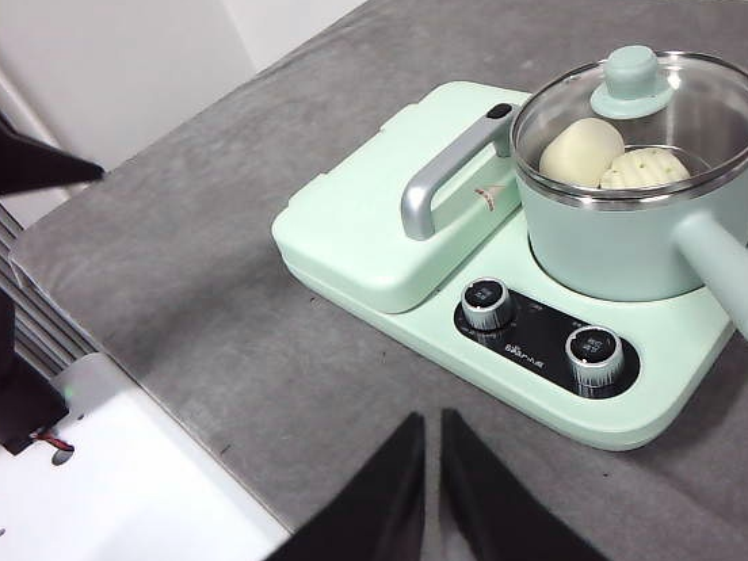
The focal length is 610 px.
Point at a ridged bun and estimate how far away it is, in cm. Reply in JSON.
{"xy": [645, 168], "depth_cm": 39.2}
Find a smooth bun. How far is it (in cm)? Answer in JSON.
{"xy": [580, 149], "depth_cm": 42.5}
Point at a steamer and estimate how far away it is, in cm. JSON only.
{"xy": [622, 240], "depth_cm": 36.9}
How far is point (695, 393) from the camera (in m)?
0.408
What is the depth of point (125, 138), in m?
1.441
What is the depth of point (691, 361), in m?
0.365
